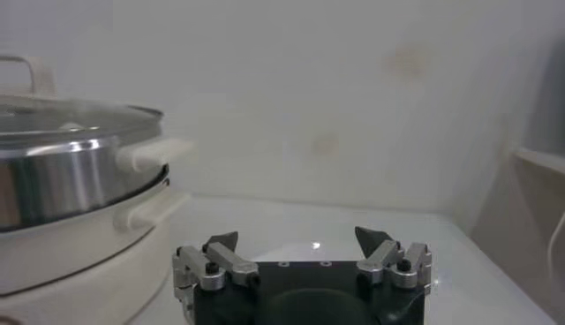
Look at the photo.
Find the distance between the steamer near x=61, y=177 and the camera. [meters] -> ~0.238 meters
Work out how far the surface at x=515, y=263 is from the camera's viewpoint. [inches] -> ~26.5 inches
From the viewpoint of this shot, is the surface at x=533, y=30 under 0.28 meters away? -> no
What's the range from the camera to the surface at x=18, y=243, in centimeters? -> ~22.8 centimeters
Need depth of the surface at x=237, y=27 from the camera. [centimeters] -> ~56.5 centimeters
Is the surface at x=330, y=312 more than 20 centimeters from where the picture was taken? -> no
